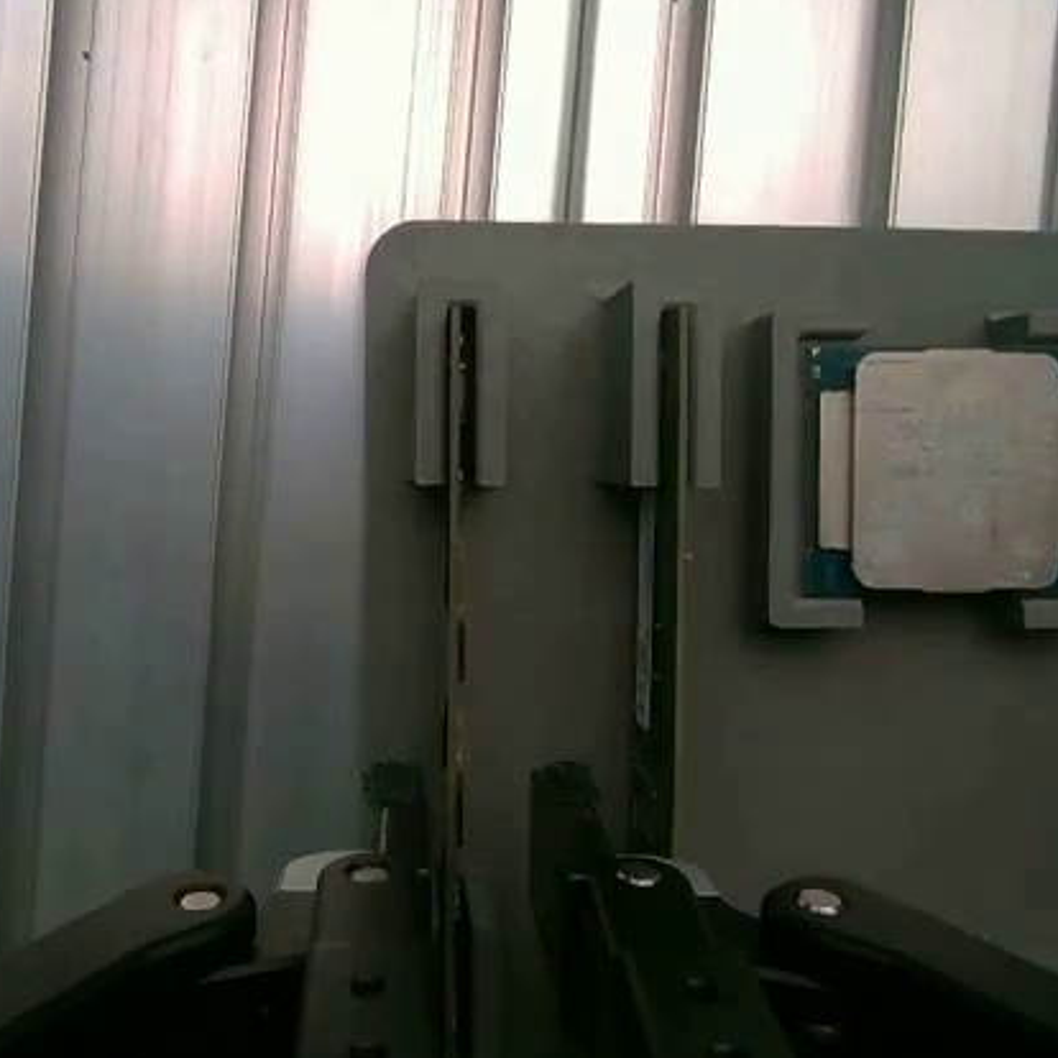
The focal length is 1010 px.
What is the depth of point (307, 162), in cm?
19.8
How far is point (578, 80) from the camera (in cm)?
20.1
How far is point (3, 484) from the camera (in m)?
0.199
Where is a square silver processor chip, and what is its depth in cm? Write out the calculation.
Position in the image: (946, 468)
Endpoints: (968, 348), (968, 591)
Size in pixels = 591 − 348 = 243 px
Actual size ≈ 4.4 cm
Depth = focal length × actual size / size in pixels = 1010 × 4.4 / 243 = 18.3 cm
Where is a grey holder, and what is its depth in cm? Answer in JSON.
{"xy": [872, 742], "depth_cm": 19.3}
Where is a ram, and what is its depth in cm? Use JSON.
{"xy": [458, 589], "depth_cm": 17.8}
